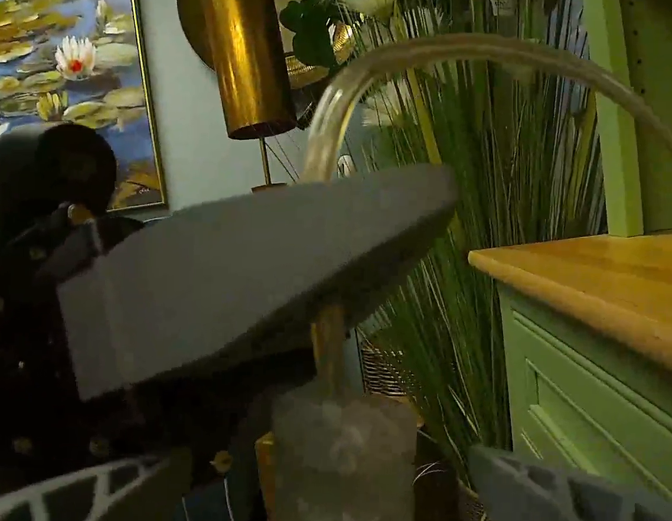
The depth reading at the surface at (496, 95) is 994mm.
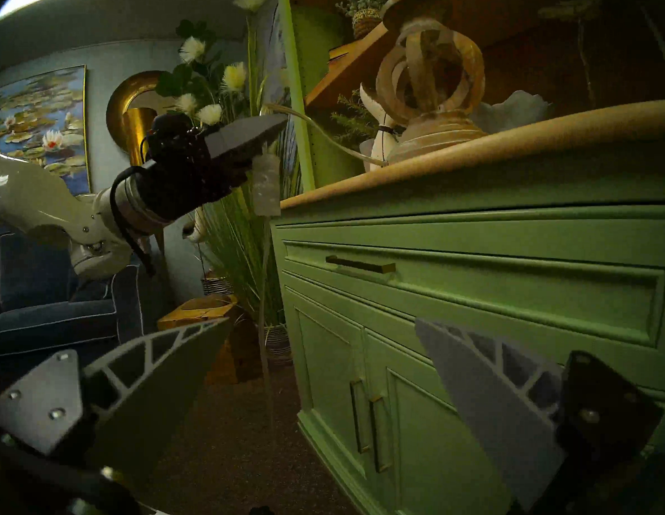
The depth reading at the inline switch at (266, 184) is 268mm.
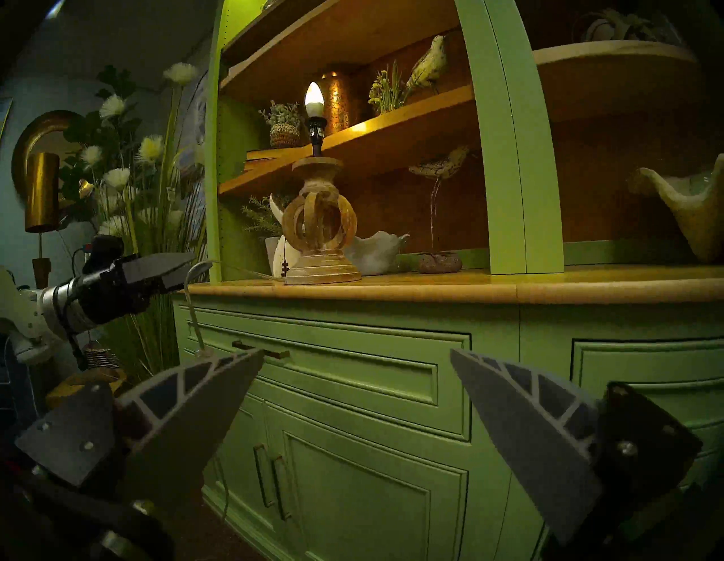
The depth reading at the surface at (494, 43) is 367mm.
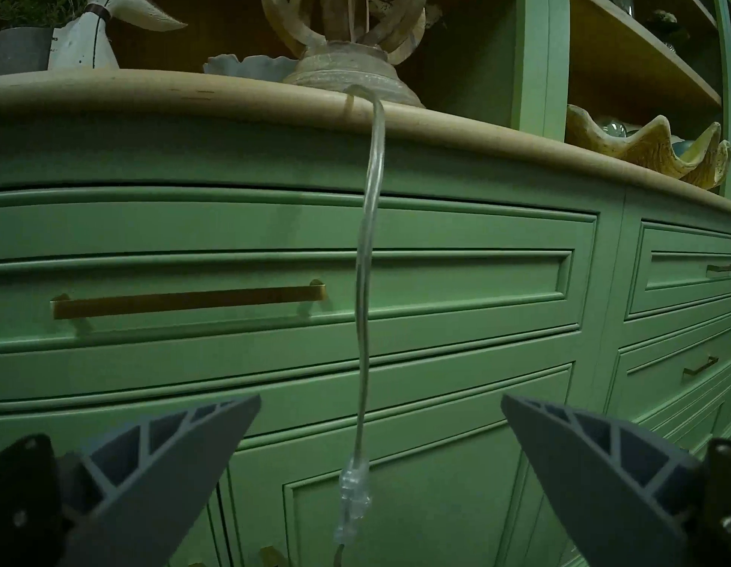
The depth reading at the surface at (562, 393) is 423mm.
